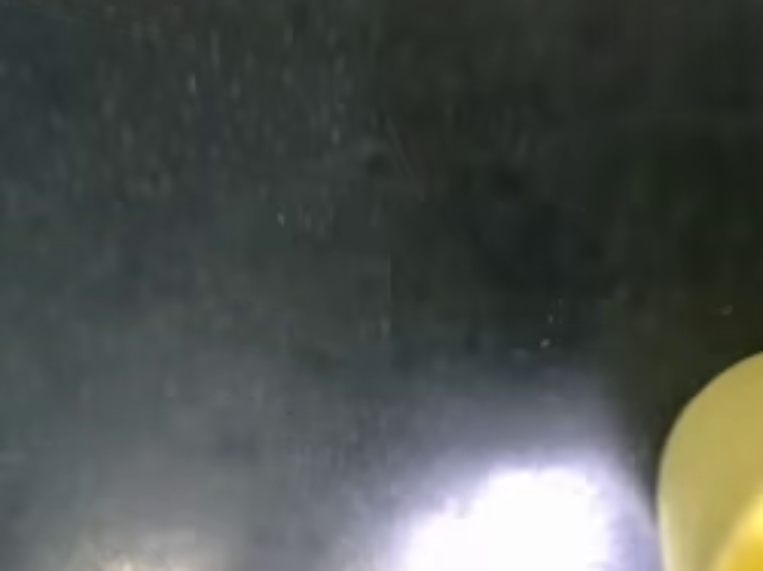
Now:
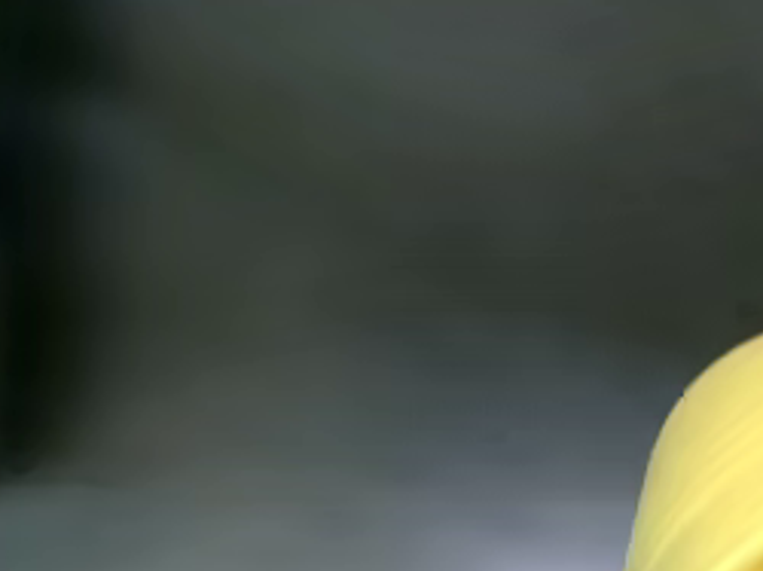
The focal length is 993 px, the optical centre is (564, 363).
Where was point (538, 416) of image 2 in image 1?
[285, 176]
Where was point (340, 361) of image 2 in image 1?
out of view
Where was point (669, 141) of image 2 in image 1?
out of view
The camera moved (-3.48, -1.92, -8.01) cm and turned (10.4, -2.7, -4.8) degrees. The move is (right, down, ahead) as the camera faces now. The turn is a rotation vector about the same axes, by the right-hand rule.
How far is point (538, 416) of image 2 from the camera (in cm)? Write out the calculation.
In image 1: (285, 176)
Lens distortion: small
Corrected for the turn = (285, 176) rotated by (-10.4, 2.7, 4.8) degrees = (348, 339)
Shift in x = 348 - 538 = -190 px
Pixels from centre = 348 - 564 = -216 px
Depth = (focal length * move right - pixels from centre * move ahead) / shift = (993 * (-3.48) - (-216) * (-8.01)) / (-190) = (-3455.64 - 1730.16) / (-190) = -5185.8 / (-190) = 27.3 cm
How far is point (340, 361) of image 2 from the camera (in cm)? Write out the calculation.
In image 1: out of view, so can't triangulate
Depth by eye: about 26.8 cm
